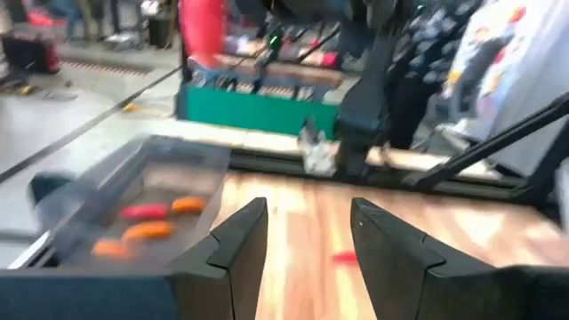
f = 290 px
<question>After exchanging the two side halves of this picture, would the right half contain the red pepper at (145, 212)?</question>
<answer>yes</answer>
<question>In which direction, left or right, would the small orange pepper at (155, 229) travel across the frame if it were brought toward the middle?</question>
<answer>right</answer>
